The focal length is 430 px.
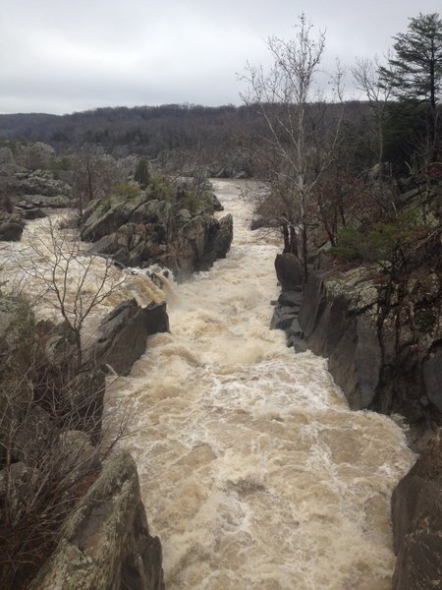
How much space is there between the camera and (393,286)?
11219 millimetres

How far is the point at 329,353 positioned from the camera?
509 inches

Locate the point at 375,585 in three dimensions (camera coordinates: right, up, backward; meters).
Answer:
(2.36, -4.42, -6.61)

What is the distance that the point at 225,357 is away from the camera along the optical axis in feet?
45.8

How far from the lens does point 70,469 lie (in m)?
5.69

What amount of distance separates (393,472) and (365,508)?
3.91ft

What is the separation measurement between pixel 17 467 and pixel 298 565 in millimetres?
4610

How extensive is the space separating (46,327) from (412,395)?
9922 millimetres

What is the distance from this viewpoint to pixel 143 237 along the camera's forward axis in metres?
22.3

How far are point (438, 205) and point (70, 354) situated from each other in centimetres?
1173

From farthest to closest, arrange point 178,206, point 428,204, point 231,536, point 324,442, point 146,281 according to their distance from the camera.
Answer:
point 178,206
point 146,281
point 428,204
point 324,442
point 231,536

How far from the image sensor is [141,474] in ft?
29.1

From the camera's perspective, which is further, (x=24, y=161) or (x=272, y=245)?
(x=24, y=161)

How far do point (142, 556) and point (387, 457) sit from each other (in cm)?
554

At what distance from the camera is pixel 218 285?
2119 cm

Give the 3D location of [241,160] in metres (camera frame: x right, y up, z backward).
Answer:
(3.00, 20.00, -64.75)

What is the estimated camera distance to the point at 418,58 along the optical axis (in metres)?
22.9

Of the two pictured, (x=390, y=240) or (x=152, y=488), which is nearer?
(x=152, y=488)

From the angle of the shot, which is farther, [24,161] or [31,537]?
[24,161]

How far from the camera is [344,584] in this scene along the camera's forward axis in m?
6.63

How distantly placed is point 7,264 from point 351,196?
15.5 meters

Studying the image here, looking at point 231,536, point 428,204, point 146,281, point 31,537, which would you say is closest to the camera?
point 31,537

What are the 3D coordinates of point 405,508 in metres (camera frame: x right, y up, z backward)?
(2.96, -3.43, -6.98)
